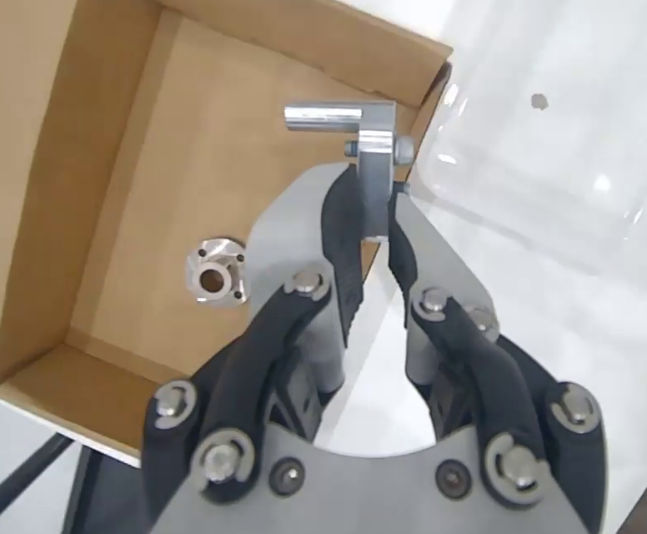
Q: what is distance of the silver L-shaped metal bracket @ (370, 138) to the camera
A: 0.128m
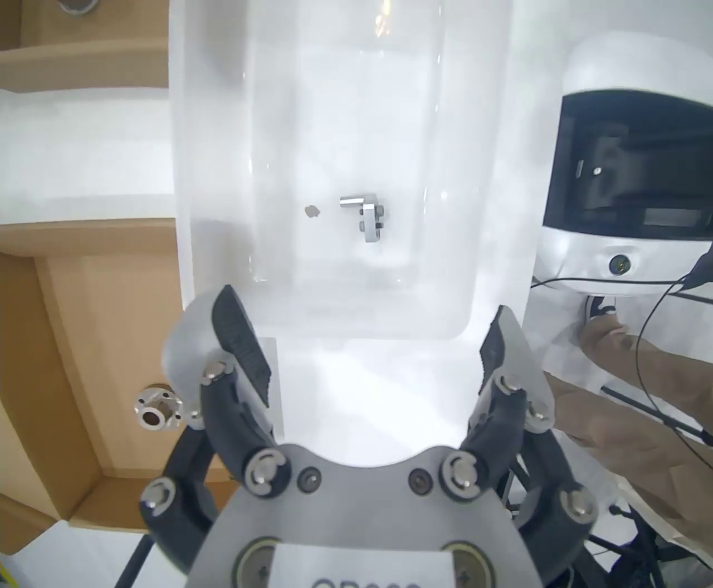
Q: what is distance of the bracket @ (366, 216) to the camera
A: 0.245m
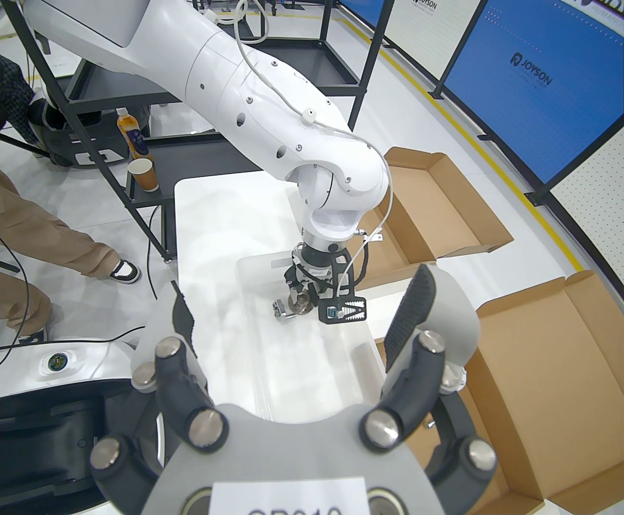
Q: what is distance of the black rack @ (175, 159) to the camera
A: 0.838m
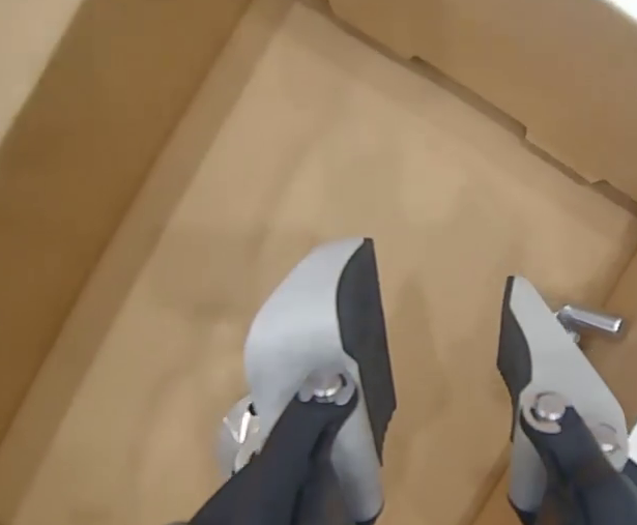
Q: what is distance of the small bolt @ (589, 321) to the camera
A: 0.188m
